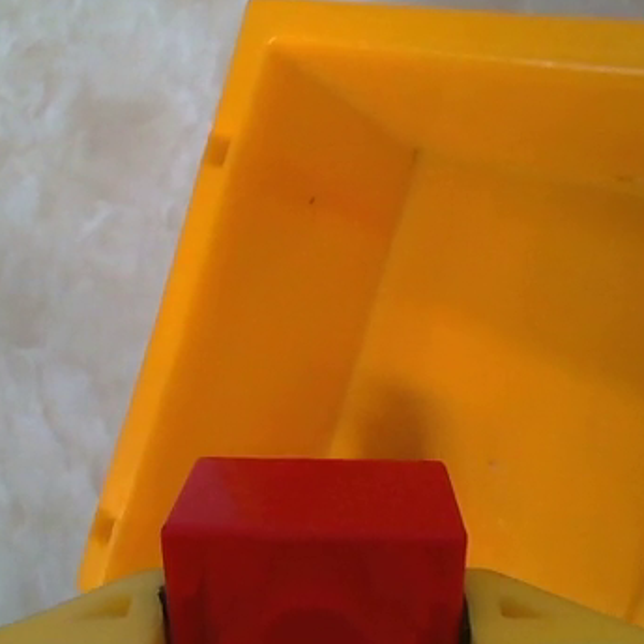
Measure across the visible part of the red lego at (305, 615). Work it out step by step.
Actual span ≈ 3.0 cm
Edge pixels: (169, 615), (461, 615)
Apparent span = 461 − 169 = 292 px
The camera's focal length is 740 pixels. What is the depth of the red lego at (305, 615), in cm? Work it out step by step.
Depth = focal length × actual span ÷ apparent span = 740 × 3.0 ÷ 292 = 7.6 cm
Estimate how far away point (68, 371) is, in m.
0.296
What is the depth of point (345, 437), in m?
0.223
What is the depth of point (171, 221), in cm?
27.5
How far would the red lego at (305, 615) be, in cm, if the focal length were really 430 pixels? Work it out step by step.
Depth = focal length × actual span ÷ apparent span = 430 × 3.0 ÷ 292 = 4.4 cm
